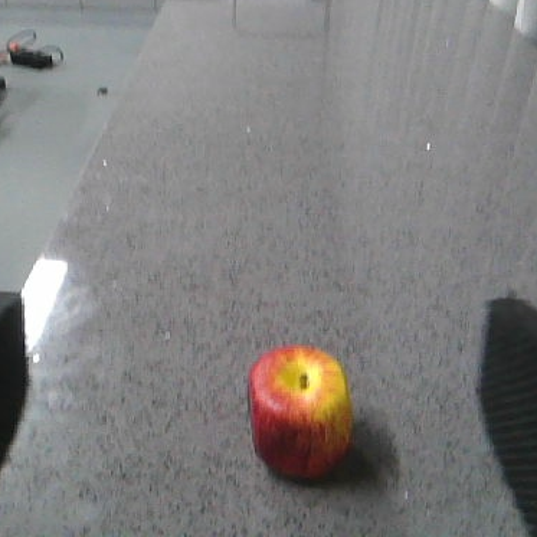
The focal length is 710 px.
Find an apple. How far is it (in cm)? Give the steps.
Pixel: (300, 403)
Endpoints: (249, 412), (352, 412)
Span in pixels = 352 - 249 = 103 px
Actual span ≈ 6.2 cm
Depth = focal length · actual span / span in pixels = 710 · 6.2 / 103 = 42.7 cm
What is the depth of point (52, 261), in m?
0.652
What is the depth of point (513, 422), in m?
0.109
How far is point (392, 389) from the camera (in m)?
0.520
